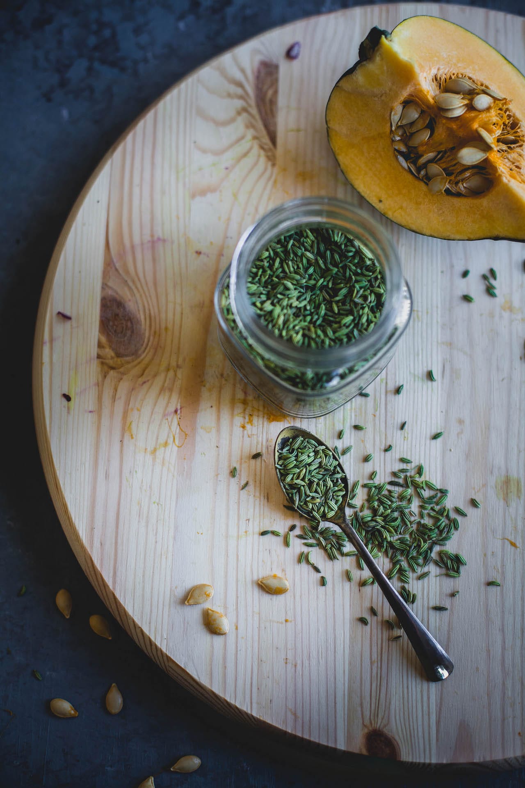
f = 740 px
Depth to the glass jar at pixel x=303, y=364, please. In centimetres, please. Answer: I'd estimate 29 centimetres.
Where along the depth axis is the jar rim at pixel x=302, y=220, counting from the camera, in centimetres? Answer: 32 centimetres, roughly.
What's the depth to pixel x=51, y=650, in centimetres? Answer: About 38 centimetres.
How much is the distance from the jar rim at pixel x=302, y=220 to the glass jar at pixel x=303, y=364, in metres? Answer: Estimated: 0.07 metres.
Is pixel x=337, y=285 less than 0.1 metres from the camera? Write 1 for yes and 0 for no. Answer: 0
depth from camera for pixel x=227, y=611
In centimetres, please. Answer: About 32 centimetres from the camera.
